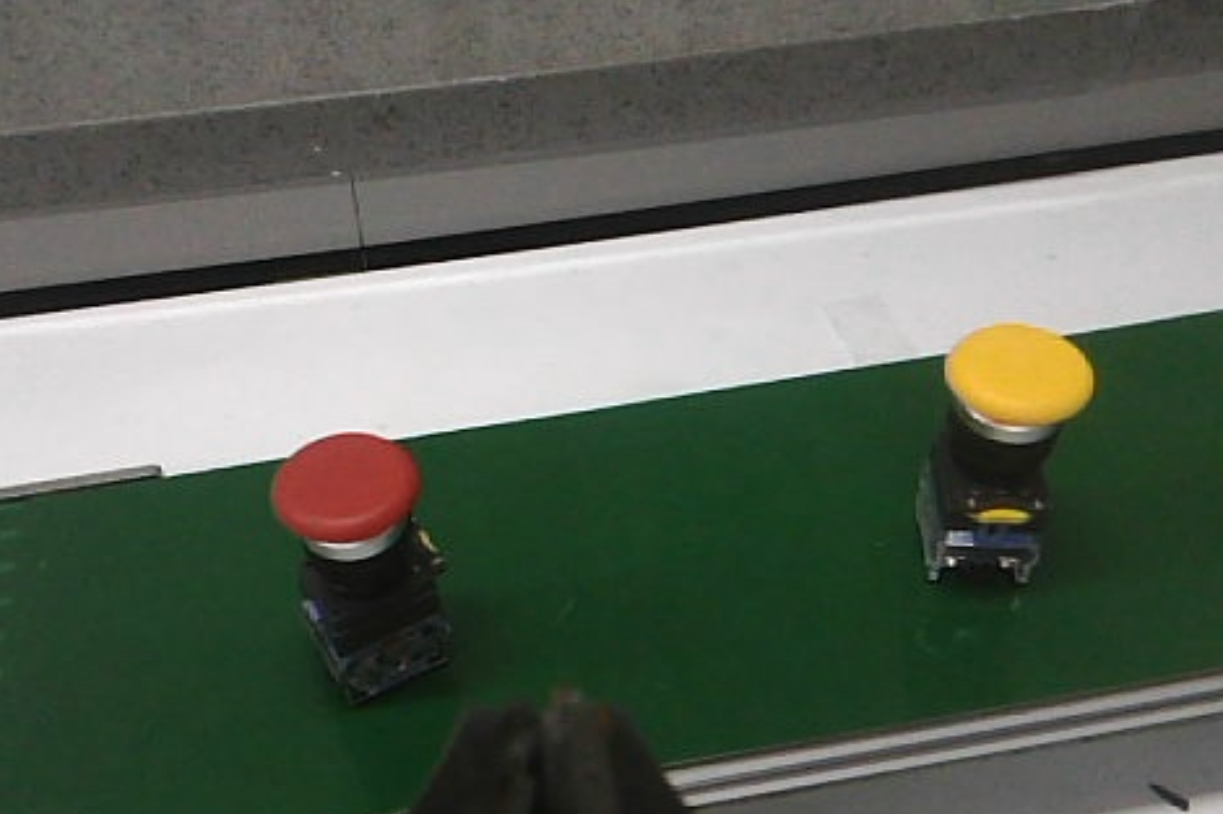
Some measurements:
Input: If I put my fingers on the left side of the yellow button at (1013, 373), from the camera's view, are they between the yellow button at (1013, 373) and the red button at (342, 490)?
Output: Yes.
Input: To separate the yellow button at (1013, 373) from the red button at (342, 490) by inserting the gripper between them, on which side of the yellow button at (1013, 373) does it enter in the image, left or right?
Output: Left.
